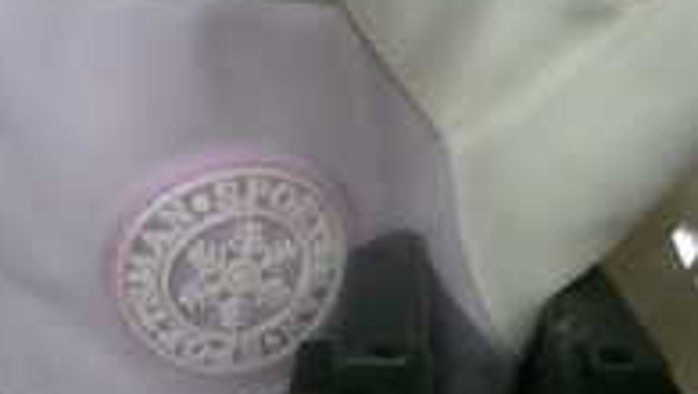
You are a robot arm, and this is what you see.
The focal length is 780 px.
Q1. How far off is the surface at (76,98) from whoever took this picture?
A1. around 7.9 cm

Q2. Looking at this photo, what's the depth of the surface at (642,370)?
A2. around 7.1 cm

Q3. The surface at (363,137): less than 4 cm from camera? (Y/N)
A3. N

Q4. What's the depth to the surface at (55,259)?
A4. around 8.2 cm

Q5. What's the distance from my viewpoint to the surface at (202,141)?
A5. around 8.2 cm

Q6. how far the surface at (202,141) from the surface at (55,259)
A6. around 2.0 cm

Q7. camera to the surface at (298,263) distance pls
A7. around 8.8 cm

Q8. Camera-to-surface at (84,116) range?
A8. around 7.9 cm

